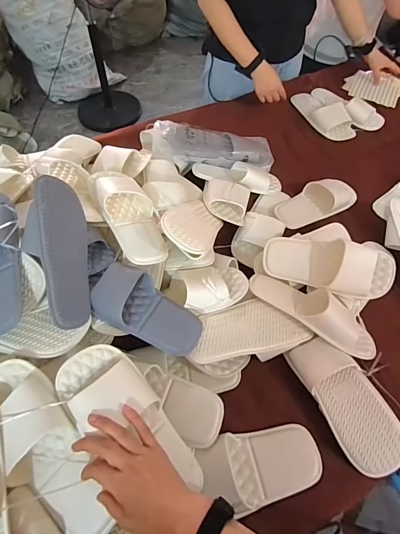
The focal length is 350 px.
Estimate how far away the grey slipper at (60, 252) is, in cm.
57.1
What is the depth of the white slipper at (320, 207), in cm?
86.3
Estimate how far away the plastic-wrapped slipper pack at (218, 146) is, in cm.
95.4
